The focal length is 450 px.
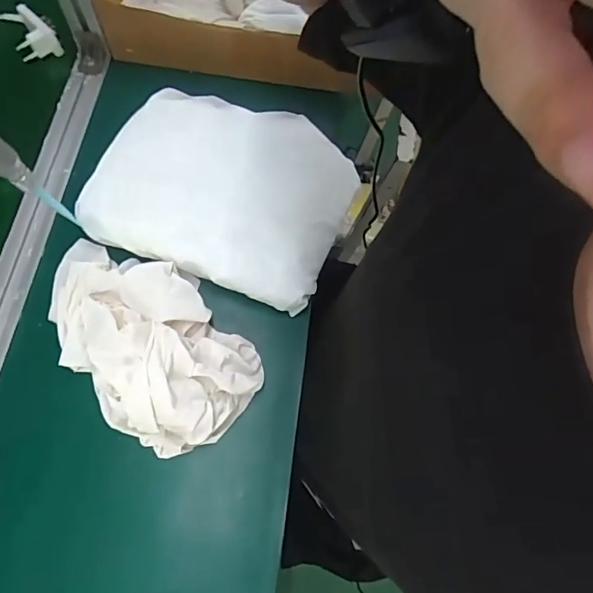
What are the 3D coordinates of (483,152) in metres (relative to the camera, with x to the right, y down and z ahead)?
(0.176, -0.135, 0.419)

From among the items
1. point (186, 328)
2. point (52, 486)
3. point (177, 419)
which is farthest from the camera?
point (52, 486)

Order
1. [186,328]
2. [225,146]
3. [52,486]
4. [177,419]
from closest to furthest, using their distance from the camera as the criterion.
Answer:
[177,419], [186,328], [225,146], [52,486]

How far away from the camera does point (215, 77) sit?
0.585 metres

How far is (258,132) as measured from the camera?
1.676 feet

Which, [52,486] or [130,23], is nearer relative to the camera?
[130,23]

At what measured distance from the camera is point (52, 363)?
0.601m

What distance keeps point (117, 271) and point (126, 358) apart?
4.50 inches

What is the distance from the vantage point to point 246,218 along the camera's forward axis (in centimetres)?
48.7

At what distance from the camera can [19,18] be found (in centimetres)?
58.5

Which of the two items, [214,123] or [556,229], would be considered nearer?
[556,229]

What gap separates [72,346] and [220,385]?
0.154 m

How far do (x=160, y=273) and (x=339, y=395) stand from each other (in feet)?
0.802

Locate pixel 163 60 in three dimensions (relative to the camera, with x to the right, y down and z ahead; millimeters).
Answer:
(-168, -298, 567)

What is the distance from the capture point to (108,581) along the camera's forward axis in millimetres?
553

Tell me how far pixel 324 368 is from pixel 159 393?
8.02 inches

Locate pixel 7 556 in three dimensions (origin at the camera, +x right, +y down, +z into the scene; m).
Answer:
(-0.330, 0.297, 0.522)

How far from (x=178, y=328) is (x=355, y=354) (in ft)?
0.693

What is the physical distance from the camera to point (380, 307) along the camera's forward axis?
0.523m

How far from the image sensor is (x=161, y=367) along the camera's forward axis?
39.7 centimetres

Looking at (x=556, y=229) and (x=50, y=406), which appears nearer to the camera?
(x=556, y=229)

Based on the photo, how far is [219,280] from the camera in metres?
0.474

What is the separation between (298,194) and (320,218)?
3.8 centimetres
